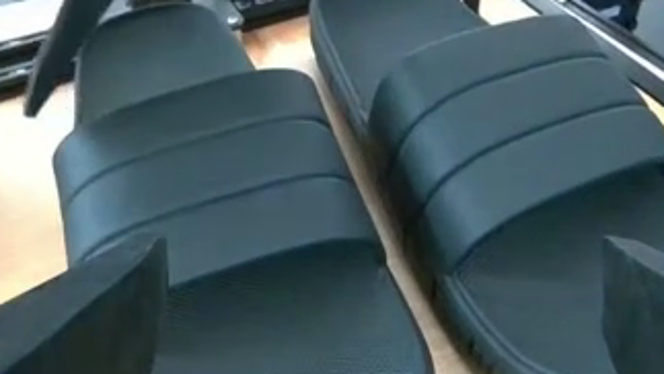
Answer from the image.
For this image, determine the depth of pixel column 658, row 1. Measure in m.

Around 2.191 m.

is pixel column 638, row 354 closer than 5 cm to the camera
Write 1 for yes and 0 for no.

0

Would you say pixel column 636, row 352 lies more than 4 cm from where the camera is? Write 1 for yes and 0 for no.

1

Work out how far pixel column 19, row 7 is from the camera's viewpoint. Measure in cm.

70.3 cm.

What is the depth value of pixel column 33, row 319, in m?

Close to 0.074 m.

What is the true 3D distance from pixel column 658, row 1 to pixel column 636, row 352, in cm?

Roughly 243.2 cm.

